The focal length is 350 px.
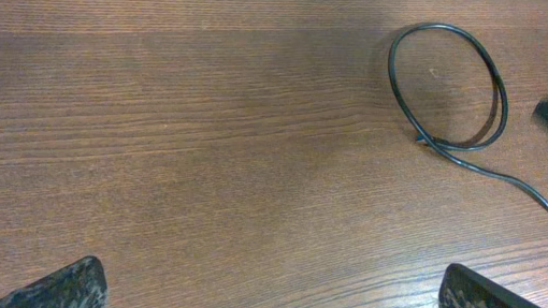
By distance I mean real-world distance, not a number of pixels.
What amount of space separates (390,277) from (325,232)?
2.90 inches

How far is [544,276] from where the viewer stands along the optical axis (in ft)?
1.149

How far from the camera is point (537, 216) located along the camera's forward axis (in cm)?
36.3

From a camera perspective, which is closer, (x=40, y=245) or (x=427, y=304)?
(x=40, y=245)

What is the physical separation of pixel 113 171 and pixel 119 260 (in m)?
0.067

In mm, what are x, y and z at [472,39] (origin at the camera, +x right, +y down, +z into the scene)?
(222, -129, 384)

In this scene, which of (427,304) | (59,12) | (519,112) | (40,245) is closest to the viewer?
(40,245)

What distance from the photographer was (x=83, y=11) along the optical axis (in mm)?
288

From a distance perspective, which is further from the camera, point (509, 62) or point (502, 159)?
point (509, 62)

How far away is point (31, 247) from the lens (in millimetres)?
246

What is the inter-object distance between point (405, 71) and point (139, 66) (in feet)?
0.842

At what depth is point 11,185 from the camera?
250 mm

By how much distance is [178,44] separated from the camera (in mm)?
303

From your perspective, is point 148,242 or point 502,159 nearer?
point 148,242

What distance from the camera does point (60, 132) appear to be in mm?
266

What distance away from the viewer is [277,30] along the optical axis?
33.0 centimetres

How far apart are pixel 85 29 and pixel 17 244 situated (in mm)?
172

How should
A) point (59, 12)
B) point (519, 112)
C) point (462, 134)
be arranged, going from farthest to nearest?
point (519, 112), point (462, 134), point (59, 12)

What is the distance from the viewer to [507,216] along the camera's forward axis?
1.161 ft

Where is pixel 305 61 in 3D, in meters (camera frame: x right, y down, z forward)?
(0.030, -0.087, 0.331)

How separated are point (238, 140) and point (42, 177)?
0.486 ft

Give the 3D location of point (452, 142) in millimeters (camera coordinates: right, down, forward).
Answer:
(185, -12, 355)

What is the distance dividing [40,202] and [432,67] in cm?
37.9
